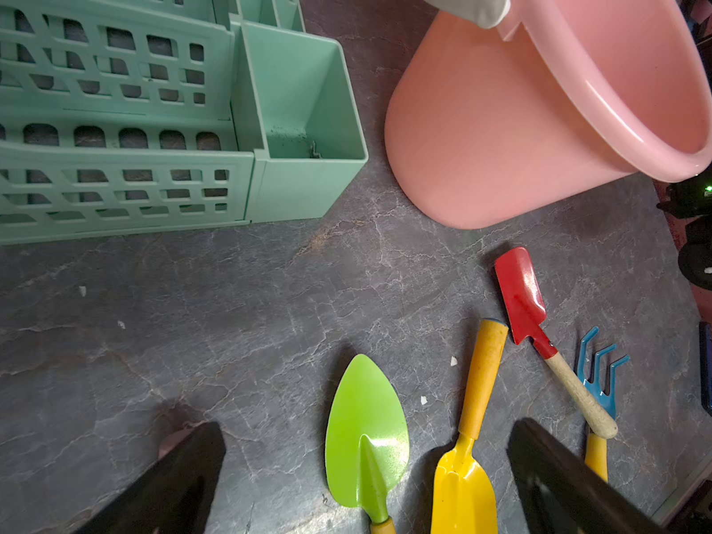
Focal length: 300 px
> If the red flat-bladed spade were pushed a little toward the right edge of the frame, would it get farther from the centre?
yes
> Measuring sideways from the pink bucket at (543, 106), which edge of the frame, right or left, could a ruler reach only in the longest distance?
left
